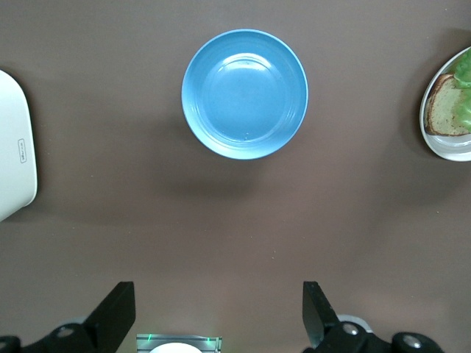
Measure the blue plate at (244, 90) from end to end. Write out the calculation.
Real size ≈ 19.9 cm
Endpoints: (244, 29), (244, 159)
Apparent size = 159 − 29 = 130 px
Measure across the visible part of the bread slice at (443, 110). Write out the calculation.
Real size ≈ 10.3 cm
Endpoints: (438, 77), (448, 135)
Apparent size = √((448 − 438)² + (135 − 77)²) = 59 px
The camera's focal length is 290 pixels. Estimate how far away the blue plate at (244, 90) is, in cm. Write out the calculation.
Depth = focal length × real size / apparent size = 290 × 19.9 / 130 = 44.4 cm
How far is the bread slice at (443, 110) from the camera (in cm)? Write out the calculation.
Depth = focal length × real size / apparent size = 290 × 10.3 / 59 = 50.6 cm
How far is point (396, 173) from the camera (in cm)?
54.1
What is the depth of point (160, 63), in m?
0.446
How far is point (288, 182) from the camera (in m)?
0.533
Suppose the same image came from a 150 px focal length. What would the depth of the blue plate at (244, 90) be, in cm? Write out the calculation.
Depth = focal length × real size / apparent size = 150 × 19.9 / 130 = 23.0 cm
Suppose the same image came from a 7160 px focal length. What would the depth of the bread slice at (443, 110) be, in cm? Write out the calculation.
Depth = focal length × real size / apparent size = 7160 × 10.3 / 59 = 1250.0 cm
